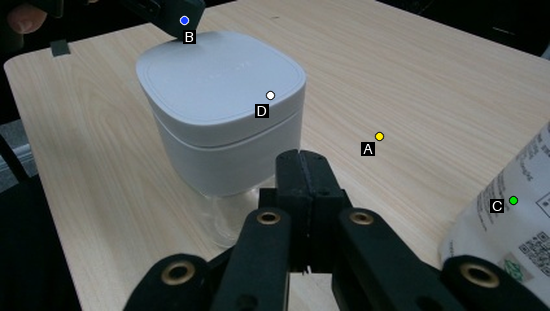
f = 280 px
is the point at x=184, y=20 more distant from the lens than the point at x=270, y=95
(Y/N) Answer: Y
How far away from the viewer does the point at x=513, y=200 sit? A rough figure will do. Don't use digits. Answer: thirteen centimetres
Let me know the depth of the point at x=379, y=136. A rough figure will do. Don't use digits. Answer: twenty-eight centimetres
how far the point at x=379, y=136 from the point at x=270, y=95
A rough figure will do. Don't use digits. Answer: eighteen centimetres
